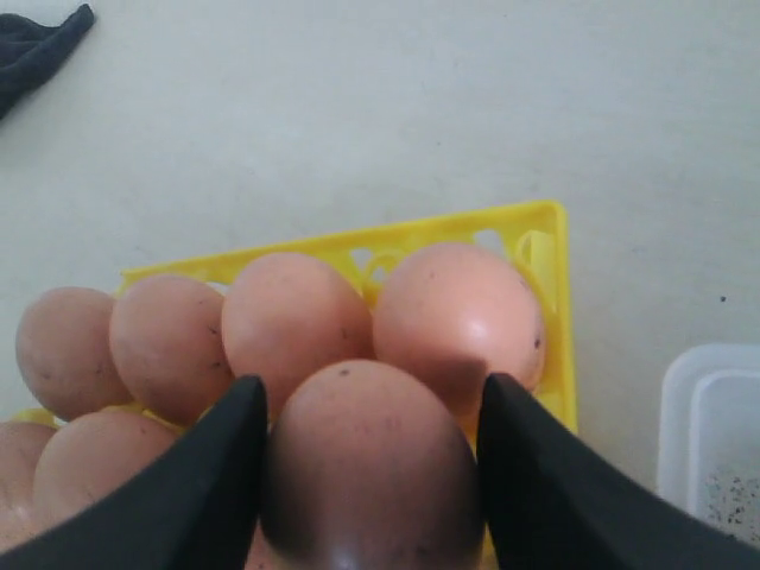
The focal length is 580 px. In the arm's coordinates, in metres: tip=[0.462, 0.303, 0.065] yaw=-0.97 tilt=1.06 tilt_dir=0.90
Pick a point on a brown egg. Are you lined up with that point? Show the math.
Brown egg: at (369, 476)
Spot straight below the gripper: (375, 416)
Error right in the image: about 0.009 m
Error up in the image: about -0.018 m
Image right, in the arm's axes = (cos(yaw), sin(yaw)) = (cos(-0.97), sin(-0.97)) = (0.565, -0.825)
Image up, in the arm's axes = (-sin(yaw), cos(yaw)) = (0.825, 0.565)
Move = error right * image right + error up * image up = 0.009 * (0.565, -0.825) + (-0.018) * (0.825, 0.565) = (-0.010, -0.018) m
Target = tip + move = (0.462, 0.303) + (-0.010, -0.018) = (0.452, 0.285) m
Length of the move = sqrt((-0.010)^2 + (-0.018)^2) = 0.021 m
Lined up (within 0.02 m)? 0.021 >= 0.02, so no
